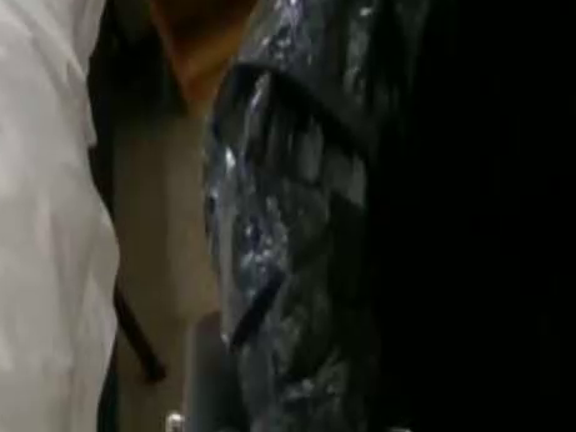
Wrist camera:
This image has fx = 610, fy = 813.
### What's the camera's distance to the surface at x=136, y=347?
Approximately 95.9 cm.

### Which is nearest the camera out of the surface at x=166, y=259 and the surface at x=171, y=372?
The surface at x=171, y=372.

### Looking at this photo, what's the depth of the surface at x=320, y=9?
Approximately 12.7 cm.

